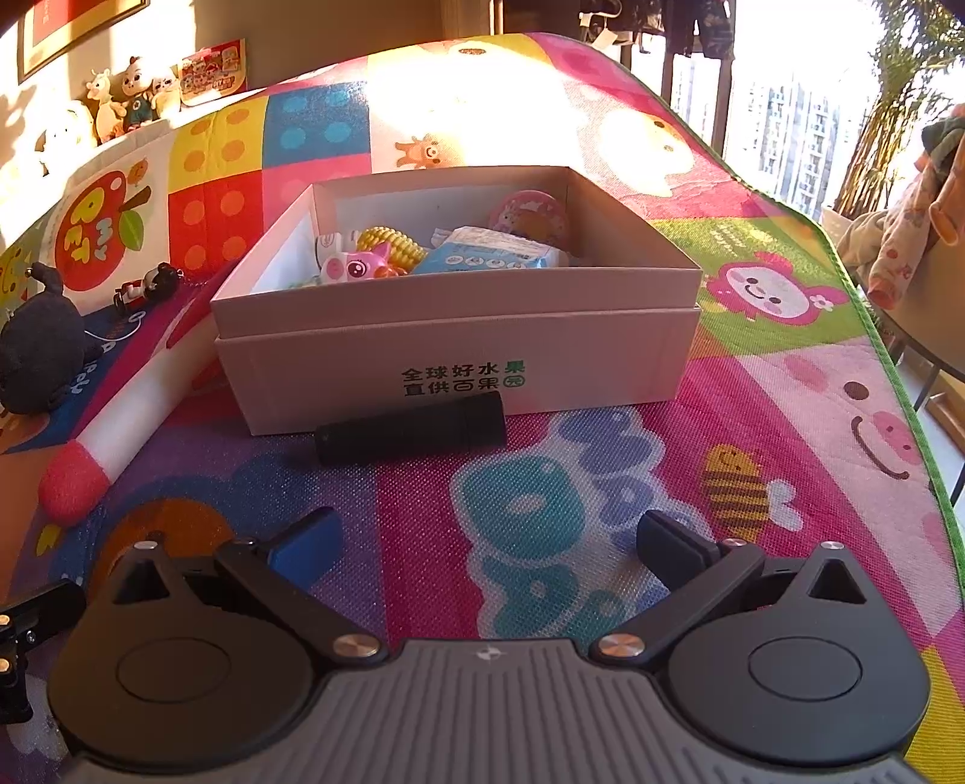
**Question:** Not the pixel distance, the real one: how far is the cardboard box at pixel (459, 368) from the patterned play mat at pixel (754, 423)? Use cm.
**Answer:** ~14.6 centimetres

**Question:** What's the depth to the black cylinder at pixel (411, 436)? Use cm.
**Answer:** 17.2 centimetres, roughly.

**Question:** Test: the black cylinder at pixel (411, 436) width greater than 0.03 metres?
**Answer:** No.

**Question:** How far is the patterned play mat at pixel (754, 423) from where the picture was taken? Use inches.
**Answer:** The patterned play mat at pixel (754, 423) sits about 7.6 inches away.

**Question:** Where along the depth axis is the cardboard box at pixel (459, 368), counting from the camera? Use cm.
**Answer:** Roughly 17.4 centimetres from the viewpoint.

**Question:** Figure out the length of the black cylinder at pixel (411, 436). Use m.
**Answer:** It's about 0.075 metres long.

